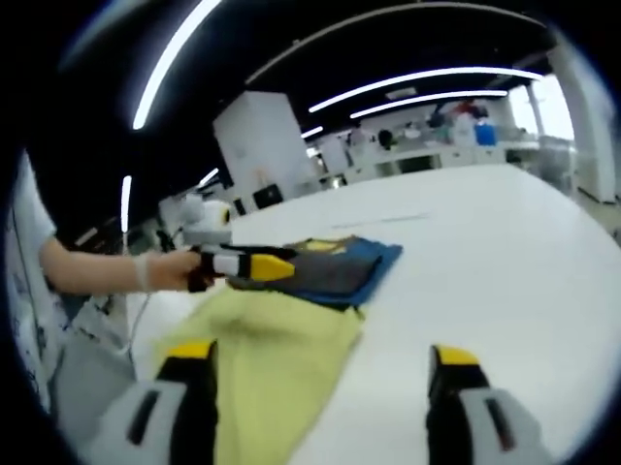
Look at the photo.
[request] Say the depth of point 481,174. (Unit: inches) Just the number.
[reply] 21.5
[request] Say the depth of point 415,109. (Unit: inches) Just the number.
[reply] 193.5
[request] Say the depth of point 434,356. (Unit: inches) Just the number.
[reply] 3.5
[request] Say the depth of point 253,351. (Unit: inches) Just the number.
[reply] 8.7
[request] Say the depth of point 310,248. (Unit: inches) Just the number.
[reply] 17.9
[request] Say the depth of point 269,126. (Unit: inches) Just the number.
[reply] 104.5
